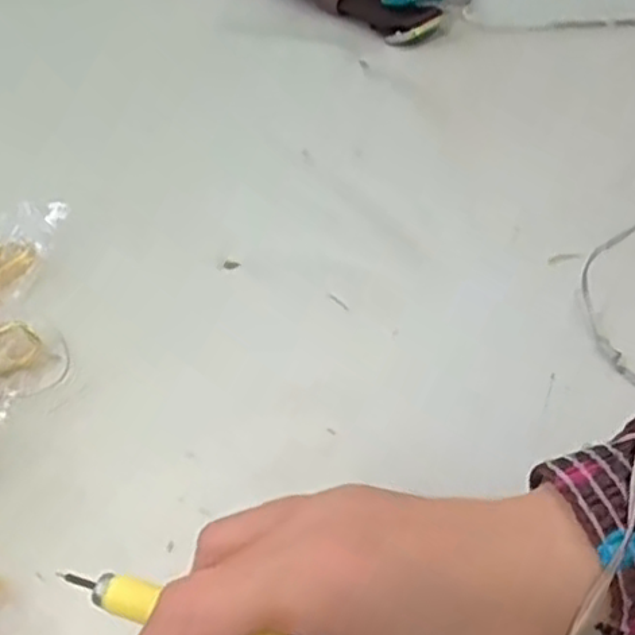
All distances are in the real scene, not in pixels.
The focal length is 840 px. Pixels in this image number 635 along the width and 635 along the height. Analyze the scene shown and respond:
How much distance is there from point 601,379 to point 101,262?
24.9 centimetres

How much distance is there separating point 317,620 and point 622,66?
0.435m

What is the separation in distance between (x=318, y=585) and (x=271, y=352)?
17.0 centimetres

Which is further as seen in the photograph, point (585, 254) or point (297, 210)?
point (297, 210)

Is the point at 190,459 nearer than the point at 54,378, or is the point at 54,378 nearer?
the point at 190,459

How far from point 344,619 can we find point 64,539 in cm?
14.1

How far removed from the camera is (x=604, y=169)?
17.85 inches

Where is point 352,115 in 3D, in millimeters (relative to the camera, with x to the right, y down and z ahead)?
(22, -122, 518)

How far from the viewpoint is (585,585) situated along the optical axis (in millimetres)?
231

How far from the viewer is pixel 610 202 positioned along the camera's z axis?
42.7 cm

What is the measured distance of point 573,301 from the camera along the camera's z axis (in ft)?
1.257

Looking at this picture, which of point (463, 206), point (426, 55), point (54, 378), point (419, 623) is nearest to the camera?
point (419, 623)

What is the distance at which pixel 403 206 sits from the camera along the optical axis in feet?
1.469

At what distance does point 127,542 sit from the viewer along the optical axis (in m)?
0.320

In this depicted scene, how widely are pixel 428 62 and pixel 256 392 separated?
11.35 inches

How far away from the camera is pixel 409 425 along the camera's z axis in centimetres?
34.6

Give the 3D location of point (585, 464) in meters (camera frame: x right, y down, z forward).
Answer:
(0.084, 0.046, 0.255)

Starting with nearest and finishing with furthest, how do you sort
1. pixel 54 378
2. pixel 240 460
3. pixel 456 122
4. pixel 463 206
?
pixel 240 460 < pixel 54 378 < pixel 463 206 < pixel 456 122

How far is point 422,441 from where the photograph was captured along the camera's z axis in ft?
1.118

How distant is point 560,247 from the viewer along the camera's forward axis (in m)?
0.405

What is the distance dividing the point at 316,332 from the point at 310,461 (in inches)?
2.80

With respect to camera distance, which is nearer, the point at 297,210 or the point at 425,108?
the point at 297,210

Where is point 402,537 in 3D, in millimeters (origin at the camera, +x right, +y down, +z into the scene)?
(24, 63, 237)
